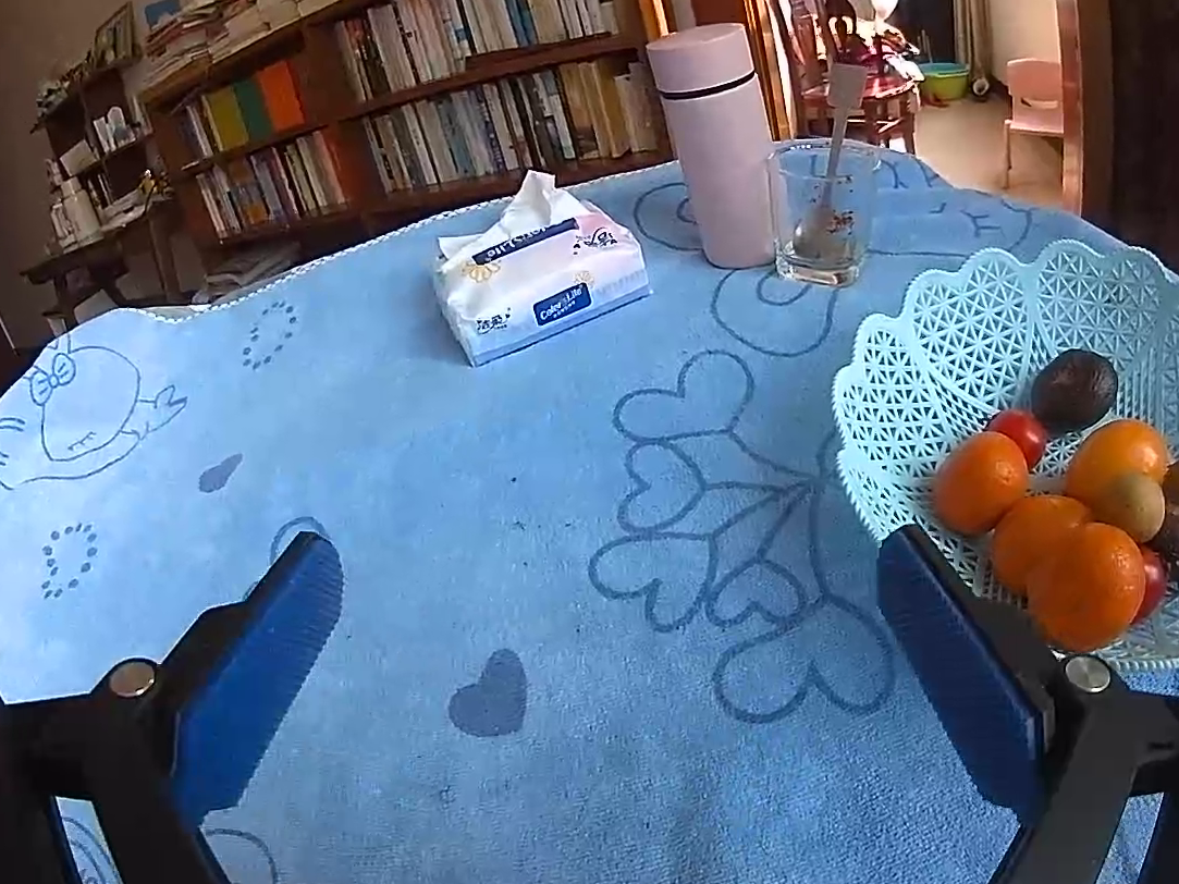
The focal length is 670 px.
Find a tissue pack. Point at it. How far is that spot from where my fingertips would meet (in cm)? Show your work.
Where the fingertips would meet: pixel (607, 518), depth ~ 13.1 cm
Tissue pack: pixel (520, 281), depth ~ 40.5 cm
Ahead = object depth - fingertip depth = 40.5 - 13.1 = 27.4 cm
Right of the fingertips ~ -5.3 cm
Down from the fingertips ~ -7.3 cm
Distance = sqrt(ahead**2 + right**2 + down**2) = sqrt(27.4**2 + (-5.3)**2 + (-7.3)**2) = 28.8 cm
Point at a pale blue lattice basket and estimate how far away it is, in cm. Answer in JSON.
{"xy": [962, 350], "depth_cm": 27.7}
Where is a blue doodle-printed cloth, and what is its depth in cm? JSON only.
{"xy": [612, 703], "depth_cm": 20.6}
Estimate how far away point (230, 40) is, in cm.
146.4
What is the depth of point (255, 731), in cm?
7.1
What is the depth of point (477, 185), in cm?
151.8
